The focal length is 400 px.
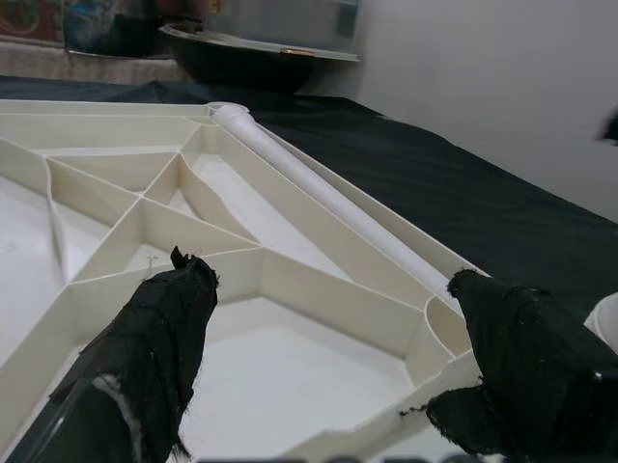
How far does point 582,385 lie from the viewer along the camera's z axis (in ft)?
0.202

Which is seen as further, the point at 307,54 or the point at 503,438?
the point at 307,54

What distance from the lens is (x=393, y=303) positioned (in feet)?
0.686

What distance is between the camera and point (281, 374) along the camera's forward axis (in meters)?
0.194

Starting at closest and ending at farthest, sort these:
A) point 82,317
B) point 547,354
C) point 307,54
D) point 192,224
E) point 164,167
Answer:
point 547,354 < point 82,317 < point 192,224 < point 164,167 < point 307,54

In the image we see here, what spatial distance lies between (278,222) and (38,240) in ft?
0.543

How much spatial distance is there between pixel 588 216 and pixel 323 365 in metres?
0.493

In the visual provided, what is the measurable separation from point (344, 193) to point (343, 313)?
12.8cm

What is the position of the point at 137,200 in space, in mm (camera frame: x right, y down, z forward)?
(-119, -22, 264)

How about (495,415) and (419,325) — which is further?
(419,325)

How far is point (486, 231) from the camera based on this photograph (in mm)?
396

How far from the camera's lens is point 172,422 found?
73mm

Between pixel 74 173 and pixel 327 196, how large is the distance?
0.629ft

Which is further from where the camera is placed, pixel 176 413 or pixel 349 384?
pixel 349 384

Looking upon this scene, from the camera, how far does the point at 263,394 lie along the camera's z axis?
0.181 meters

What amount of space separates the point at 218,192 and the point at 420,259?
0.186m

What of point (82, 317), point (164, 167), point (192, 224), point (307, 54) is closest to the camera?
point (82, 317)

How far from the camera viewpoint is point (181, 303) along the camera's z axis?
8.1cm

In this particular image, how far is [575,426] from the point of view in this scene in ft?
0.208

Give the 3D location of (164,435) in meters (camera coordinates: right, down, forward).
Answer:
(-0.027, 0.036, 0.070)

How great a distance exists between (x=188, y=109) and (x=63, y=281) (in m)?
0.321

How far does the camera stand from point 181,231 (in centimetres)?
25.9

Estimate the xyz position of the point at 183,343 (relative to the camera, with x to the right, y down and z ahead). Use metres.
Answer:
(-0.027, 0.023, 0.080)
